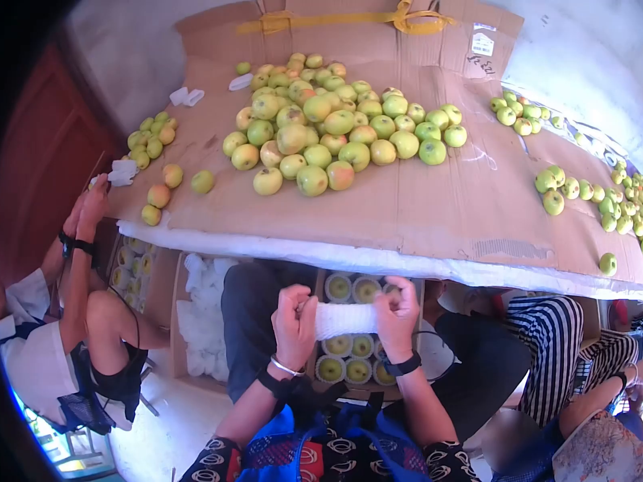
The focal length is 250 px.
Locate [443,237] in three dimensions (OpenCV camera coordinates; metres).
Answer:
(0.231, -0.007, 0.430)

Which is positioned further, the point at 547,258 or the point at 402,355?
the point at 547,258

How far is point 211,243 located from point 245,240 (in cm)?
8.3

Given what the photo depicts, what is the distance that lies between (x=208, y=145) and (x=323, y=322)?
1.877 ft

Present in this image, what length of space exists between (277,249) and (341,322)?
0.19 meters

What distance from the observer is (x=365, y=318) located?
35.7cm

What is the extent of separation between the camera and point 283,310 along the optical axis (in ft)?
1.04

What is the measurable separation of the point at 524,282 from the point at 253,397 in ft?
1.83

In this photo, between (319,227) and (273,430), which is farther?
(319,227)

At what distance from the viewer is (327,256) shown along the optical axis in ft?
1.50

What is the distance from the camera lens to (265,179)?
1.583ft

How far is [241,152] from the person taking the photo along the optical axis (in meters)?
0.51

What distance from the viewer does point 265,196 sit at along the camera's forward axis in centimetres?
50.9

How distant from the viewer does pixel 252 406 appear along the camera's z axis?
0.30 metres

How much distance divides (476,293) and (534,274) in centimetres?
39.5

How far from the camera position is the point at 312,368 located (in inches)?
23.53

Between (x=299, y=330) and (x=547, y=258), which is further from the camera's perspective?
(x=547, y=258)

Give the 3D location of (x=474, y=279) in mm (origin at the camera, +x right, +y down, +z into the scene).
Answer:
(285, 72, 396)

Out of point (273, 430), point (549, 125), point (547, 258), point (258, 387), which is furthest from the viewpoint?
point (549, 125)

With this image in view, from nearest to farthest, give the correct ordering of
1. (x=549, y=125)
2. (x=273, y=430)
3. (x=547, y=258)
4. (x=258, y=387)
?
(x=273, y=430) < (x=258, y=387) < (x=547, y=258) < (x=549, y=125)

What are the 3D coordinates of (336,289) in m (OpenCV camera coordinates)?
(0.041, 0.135, 0.676)

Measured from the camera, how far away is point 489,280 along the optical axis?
39.4 cm

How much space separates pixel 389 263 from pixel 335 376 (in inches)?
14.33
